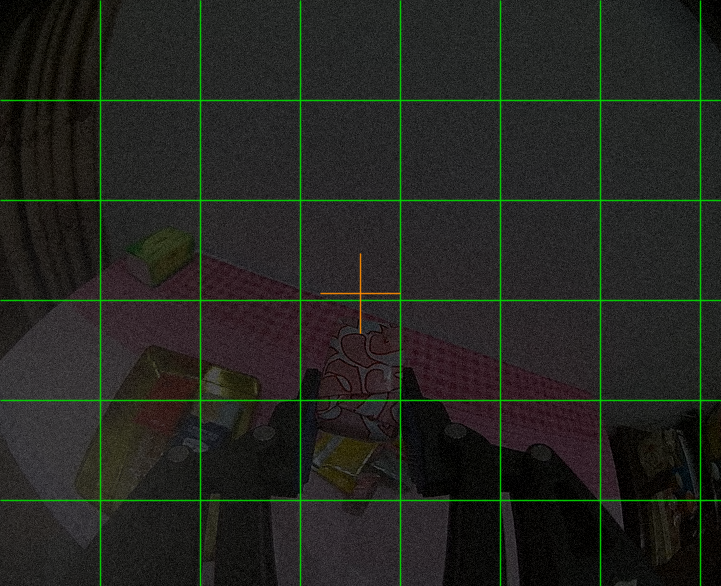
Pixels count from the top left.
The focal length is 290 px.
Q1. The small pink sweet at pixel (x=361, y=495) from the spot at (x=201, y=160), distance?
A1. Approx. 632mm

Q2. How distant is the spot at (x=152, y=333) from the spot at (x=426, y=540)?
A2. Approx. 500mm

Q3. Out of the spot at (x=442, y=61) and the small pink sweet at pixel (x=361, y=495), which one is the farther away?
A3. The spot at (x=442, y=61)

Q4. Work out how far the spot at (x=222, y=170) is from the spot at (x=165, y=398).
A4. Approx. 425mm

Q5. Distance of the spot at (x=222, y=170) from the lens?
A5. Approx. 493mm

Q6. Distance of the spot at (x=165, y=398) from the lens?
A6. Approx. 291mm

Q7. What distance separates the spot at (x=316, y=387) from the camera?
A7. Approx. 100mm

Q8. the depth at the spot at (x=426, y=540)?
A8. Approx. 249mm

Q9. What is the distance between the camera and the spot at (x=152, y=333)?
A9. Approx. 389mm

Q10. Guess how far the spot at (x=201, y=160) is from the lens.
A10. Approx. 490mm

